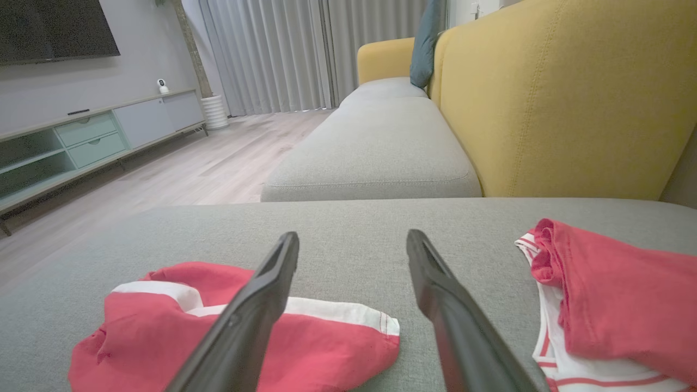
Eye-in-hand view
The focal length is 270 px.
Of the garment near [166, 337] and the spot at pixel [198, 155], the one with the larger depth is the spot at pixel [198, 155].
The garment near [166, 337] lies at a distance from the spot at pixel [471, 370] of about 0.21 metres.
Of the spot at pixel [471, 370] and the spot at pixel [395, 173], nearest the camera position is the spot at pixel [471, 370].
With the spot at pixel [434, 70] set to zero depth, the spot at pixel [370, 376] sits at -1.35 metres.
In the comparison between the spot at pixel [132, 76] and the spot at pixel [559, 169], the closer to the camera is the spot at pixel [559, 169].
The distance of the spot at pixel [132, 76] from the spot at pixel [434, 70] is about 2.77 metres.
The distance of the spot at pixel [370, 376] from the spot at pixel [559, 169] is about 0.52 metres.
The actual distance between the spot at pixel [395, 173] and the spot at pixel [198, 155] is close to 2.28 metres.
